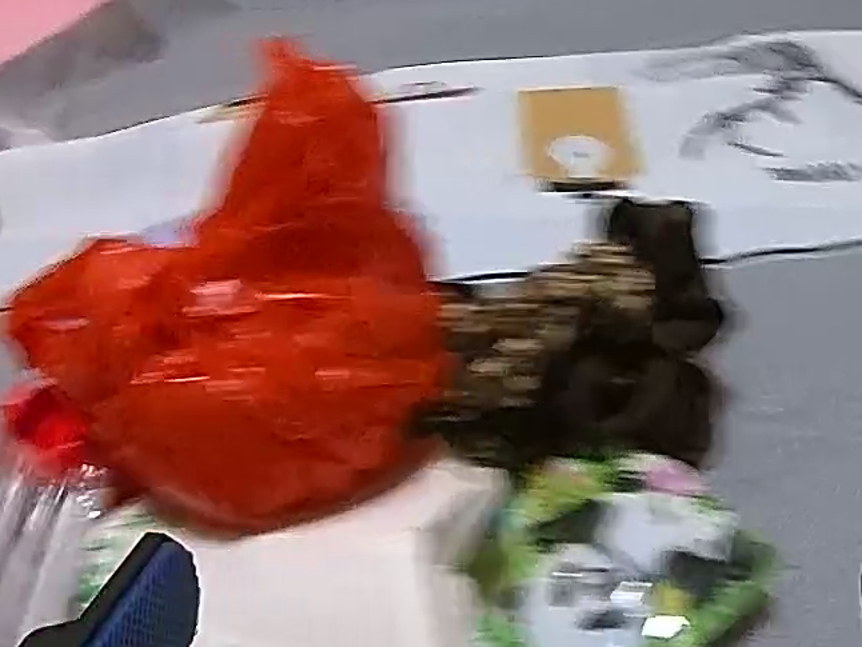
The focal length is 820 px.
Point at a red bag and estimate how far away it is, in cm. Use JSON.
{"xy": [248, 346], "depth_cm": 15.4}
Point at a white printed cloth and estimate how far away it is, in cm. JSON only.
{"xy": [791, 163], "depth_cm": 39.1}
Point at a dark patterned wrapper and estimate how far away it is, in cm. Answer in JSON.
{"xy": [594, 332], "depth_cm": 20.3}
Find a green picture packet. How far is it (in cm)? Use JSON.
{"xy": [635, 586], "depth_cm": 17.3}
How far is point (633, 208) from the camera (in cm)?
22.6
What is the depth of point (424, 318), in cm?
17.6
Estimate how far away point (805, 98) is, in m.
0.456
